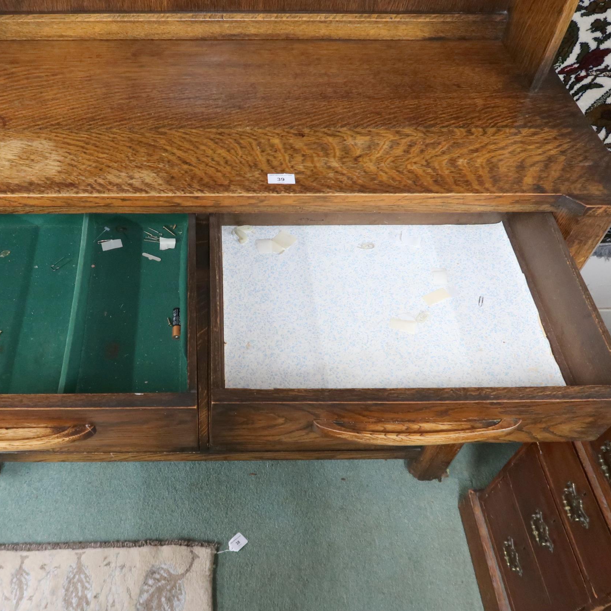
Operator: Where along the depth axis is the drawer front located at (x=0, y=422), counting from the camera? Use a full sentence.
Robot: The distance between the lens and the drawer front located at (x=0, y=422) is 76.6 cm.
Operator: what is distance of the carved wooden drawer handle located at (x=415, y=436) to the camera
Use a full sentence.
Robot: From where the picture was taken, the carved wooden drawer handle located at (x=415, y=436) is about 76.9 cm away.
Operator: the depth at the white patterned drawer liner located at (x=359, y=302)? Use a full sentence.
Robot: Along the camera's viewing axis, the white patterned drawer liner located at (x=359, y=302) is 94.4 cm out.
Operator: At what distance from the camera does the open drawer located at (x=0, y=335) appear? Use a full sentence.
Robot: The depth of the open drawer located at (x=0, y=335) is 95.4 cm.
